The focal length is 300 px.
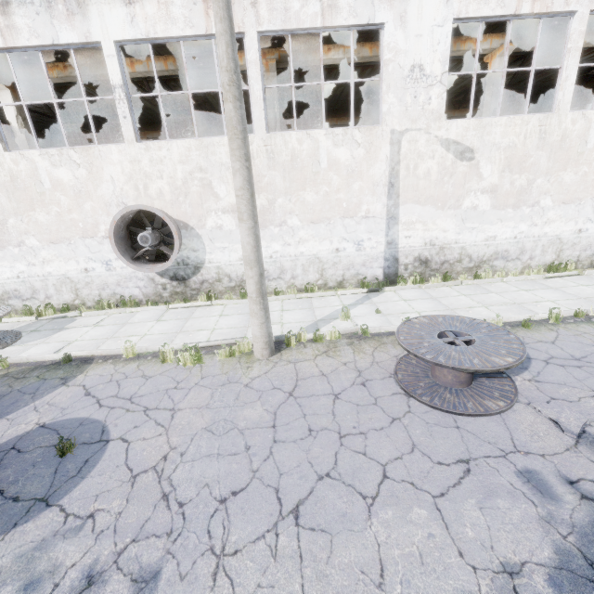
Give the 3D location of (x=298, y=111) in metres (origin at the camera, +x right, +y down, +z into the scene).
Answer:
(0.12, -15.71, 25.20)

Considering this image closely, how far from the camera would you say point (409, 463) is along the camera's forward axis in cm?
406

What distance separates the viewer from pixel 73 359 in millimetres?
7523

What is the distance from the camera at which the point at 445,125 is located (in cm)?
959

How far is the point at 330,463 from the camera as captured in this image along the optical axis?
13.6ft

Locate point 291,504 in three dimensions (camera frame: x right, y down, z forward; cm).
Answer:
(-6, 255, 365)

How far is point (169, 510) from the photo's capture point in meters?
3.68

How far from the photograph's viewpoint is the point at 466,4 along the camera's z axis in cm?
856

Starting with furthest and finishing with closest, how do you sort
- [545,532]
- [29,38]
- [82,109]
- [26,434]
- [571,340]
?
[82,109] > [29,38] > [571,340] > [26,434] > [545,532]

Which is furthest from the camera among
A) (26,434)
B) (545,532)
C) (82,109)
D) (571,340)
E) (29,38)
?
(82,109)

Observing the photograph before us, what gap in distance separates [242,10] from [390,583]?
12.4 meters

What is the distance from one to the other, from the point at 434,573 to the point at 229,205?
994 centimetres

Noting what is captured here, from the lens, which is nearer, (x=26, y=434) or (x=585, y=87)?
(x=26, y=434)

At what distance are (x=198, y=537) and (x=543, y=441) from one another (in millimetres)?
4776

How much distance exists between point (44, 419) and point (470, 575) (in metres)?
6.85

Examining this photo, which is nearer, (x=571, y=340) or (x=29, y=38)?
(x=571, y=340)

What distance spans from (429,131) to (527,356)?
24.5 ft

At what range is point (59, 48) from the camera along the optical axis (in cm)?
860

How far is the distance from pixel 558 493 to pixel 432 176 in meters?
9.29

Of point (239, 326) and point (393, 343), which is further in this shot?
point (239, 326)

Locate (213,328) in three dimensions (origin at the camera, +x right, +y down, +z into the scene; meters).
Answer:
(-2.47, 0.91, 8.73)

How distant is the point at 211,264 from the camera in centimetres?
1075

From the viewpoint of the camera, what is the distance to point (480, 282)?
10703mm
